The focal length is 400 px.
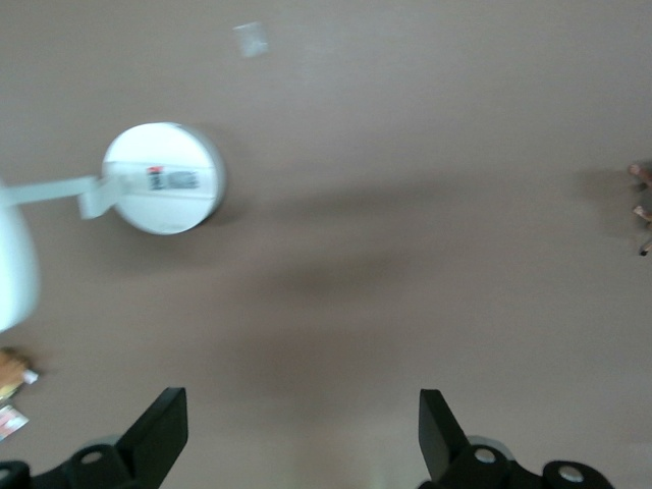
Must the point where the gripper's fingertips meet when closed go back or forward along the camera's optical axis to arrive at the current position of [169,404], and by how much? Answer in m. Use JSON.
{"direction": "back", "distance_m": 0.030}

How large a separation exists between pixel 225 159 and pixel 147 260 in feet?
0.529

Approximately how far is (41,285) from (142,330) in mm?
135

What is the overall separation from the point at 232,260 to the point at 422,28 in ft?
1.081

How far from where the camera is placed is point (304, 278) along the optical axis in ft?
1.596

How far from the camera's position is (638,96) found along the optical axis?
41.7 cm

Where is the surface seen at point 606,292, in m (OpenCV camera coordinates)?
(0.346, 0.055, 0.488)

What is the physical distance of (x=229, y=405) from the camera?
54.8 centimetres

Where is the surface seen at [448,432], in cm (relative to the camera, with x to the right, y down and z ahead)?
(3.6, 5.5, 11.7)

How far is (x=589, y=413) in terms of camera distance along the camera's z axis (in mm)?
543

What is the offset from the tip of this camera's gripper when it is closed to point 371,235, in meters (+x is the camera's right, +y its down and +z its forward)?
(0.060, -0.078, 0.304)

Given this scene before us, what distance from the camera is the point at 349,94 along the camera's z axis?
420 mm

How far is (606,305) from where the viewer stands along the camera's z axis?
493 millimetres

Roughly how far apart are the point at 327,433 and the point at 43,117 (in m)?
0.530

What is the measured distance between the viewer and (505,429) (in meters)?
0.553

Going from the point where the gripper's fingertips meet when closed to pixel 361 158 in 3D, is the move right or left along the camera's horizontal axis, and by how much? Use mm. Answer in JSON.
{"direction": "right", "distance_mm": 46}

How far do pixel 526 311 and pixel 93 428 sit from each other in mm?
619

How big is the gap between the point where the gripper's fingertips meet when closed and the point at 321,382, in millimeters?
388

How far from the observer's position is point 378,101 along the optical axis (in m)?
0.422

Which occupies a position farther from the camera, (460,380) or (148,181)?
(460,380)

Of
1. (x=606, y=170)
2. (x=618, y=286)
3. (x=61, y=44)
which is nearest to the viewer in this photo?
(x=61, y=44)

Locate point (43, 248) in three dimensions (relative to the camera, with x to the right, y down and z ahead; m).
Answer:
(-0.350, -0.001, 0.479)

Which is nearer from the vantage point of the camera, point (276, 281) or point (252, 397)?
point (276, 281)

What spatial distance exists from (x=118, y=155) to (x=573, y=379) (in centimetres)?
62.5

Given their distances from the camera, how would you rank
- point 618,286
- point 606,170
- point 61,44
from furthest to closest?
point 618,286 → point 606,170 → point 61,44

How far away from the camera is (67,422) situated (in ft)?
1.838
